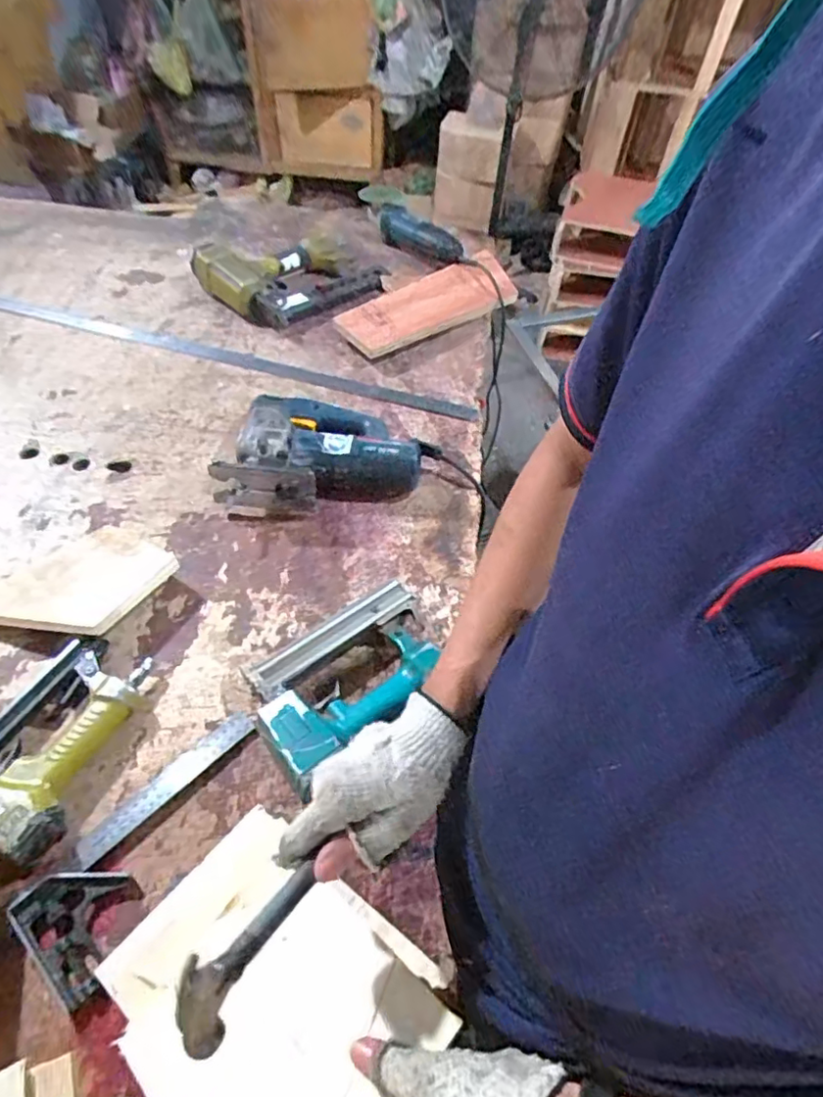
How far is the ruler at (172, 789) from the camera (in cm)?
58.6
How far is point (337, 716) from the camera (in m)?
0.612
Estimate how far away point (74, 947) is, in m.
0.502
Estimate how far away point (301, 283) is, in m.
1.079
